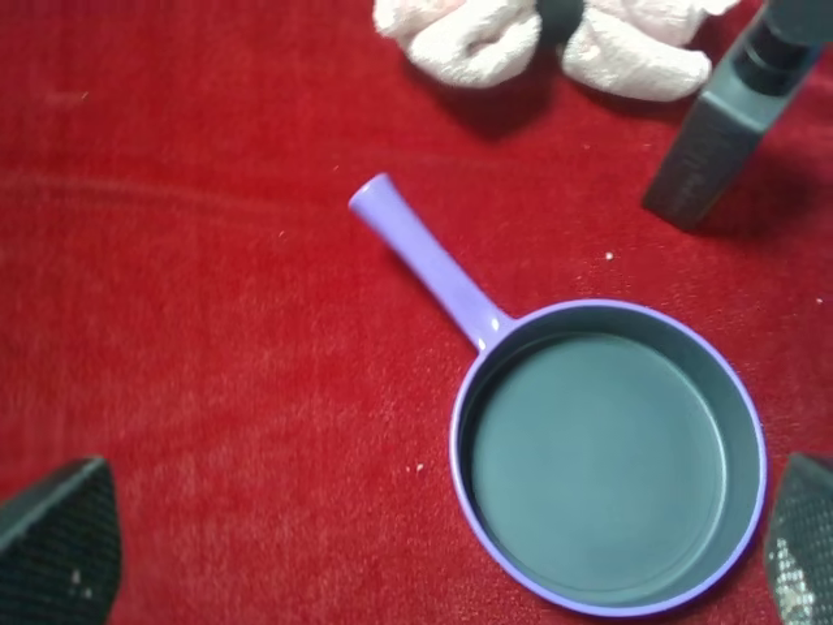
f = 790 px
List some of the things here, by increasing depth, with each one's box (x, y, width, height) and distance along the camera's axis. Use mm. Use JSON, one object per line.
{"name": "purple toy frying pan", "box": [350, 174, 417, 443], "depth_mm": 397}
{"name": "white fabric scrunchie", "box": [374, 0, 365, 102], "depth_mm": 427}

